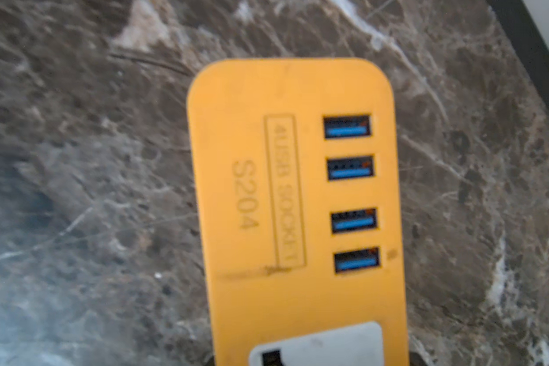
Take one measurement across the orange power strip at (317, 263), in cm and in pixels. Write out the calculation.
Actual size ~ 4.7 cm
Endpoints: (205, 270), (402, 258)
Apparent size = sqrt((402 - 205)**2 + (270 - 258)**2) = 197 px
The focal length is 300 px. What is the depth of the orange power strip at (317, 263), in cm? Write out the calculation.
Distance from the camera = focal length * actual size / apparent size = 300 * 4.7 / 197 = 7.2 cm
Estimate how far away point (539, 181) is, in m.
0.13
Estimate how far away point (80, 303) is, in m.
0.09
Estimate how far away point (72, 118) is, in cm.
8.4
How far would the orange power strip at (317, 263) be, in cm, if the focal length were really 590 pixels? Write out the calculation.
Distance from the camera = focal length * actual size / apparent size = 590 * 4.7 / 197 = 14.1 cm
